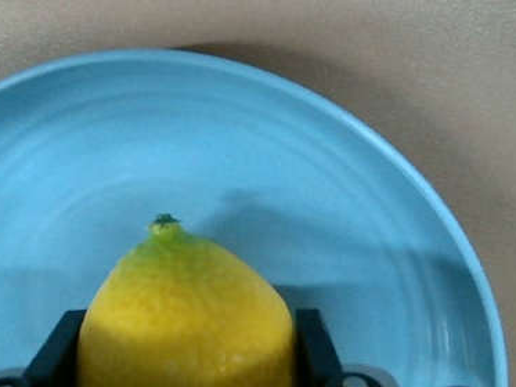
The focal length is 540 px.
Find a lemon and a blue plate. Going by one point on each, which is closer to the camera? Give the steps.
Lemon: pixel (187, 380), depth: about 11.2 cm
Blue plate: pixel (8, 214), depth: about 17.6 cm
Compare the depths: 11.2 < 17.6
Closer to the camera: lemon
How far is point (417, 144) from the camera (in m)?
0.16
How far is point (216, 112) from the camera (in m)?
0.16
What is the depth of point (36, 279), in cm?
18.3
